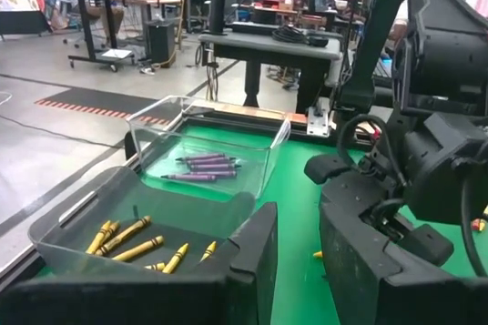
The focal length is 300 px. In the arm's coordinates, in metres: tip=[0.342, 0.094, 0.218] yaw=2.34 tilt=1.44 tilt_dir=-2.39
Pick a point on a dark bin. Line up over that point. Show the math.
Dark bin: at (135, 243)
Spot straight below the gripper: below the picture
Error right in the picture ≈ -0.166 m
Error up in the picture ≈ 0.190 m
Picture right, in the arm's axes = (cos(yaw), sin(yaw)) = (cos(2.34), sin(2.34)) = (-0.696, 0.718)
Picture up, in the arm's axes = (-sin(yaw), cos(yaw)) = (-0.718, -0.696)
Move = error right * picture right + error up * picture up = -0.166 * (-0.696, 0.718) + 0.190 * (-0.718, -0.696) = (-0.021, -0.251) m
New position = tip + move = (0.342, 0.094) + (-0.021, -0.251) = (0.321, -0.157) m
Distance to move = sqrt((-0.021)^2 + (-0.251)^2) = 0.252 m
Lined up before the move (within 0.02 m)? 0.252 >= 0.02, so no
